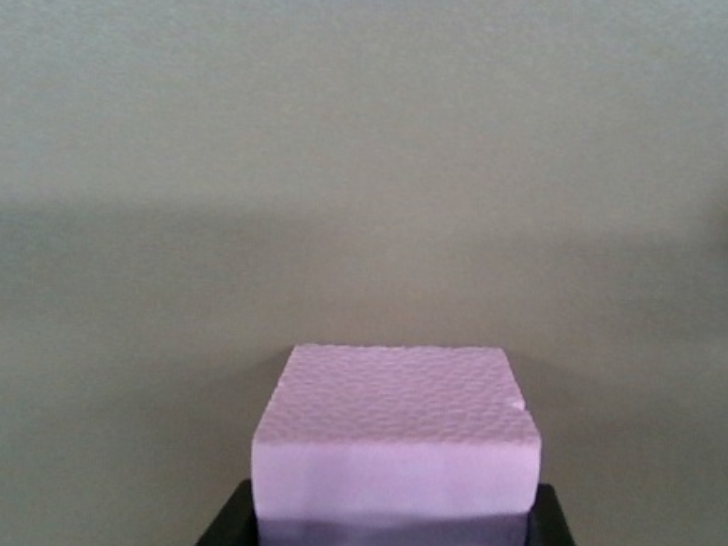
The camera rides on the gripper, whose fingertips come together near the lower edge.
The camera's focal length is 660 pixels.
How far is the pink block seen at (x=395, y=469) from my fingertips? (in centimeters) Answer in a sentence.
The distance separating the pink block seen at (x=395, y=469) from the fingertips is 3.9 centimeters.

